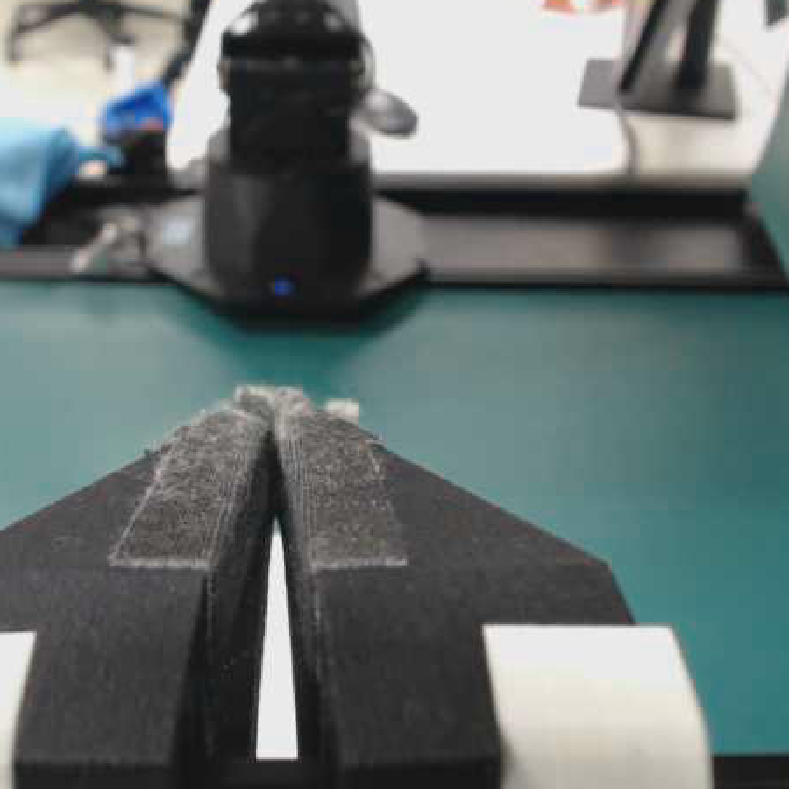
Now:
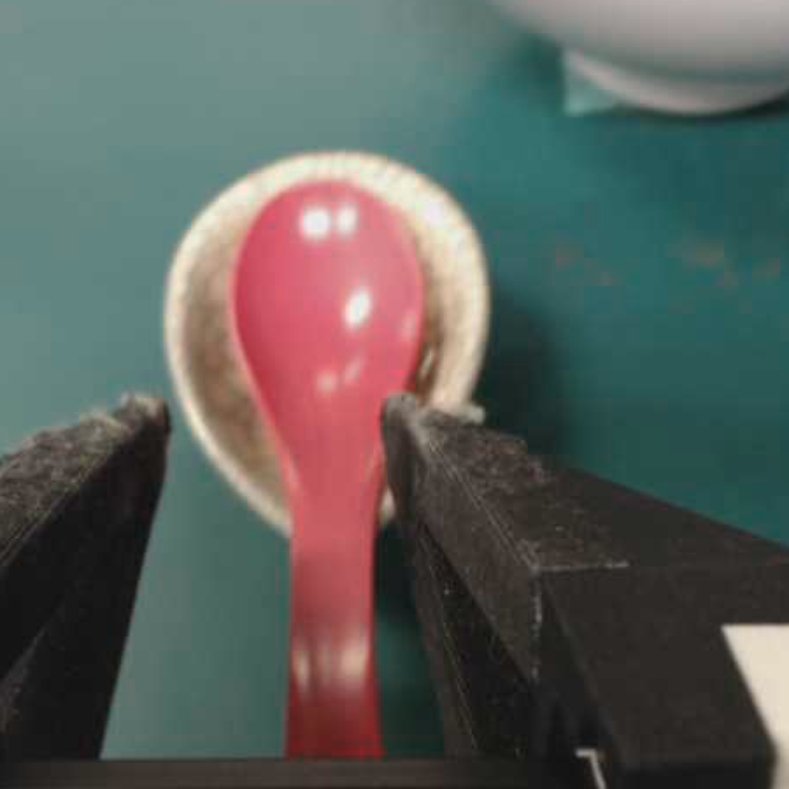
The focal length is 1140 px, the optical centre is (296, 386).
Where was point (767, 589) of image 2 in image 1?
on the gripper
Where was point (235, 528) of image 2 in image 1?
out of view
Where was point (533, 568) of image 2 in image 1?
on the gripper
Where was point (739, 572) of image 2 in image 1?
on the gripper
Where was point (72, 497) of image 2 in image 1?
on the gripper
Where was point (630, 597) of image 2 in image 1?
on the gripper
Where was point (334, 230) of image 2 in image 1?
out of view
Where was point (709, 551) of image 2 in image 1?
on the gripper
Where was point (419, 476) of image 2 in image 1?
on the gripper
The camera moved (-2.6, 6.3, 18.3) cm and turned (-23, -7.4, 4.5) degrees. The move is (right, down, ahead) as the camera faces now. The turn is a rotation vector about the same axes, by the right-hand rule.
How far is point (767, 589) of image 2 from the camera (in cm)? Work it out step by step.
In image 1: it moves with the camera, so can't triangulate
Depth ≈ 8.1 cm
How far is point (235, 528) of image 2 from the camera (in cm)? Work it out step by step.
In image 1: out of view, so can't triangulate
Depth ≈ 22.6 cm
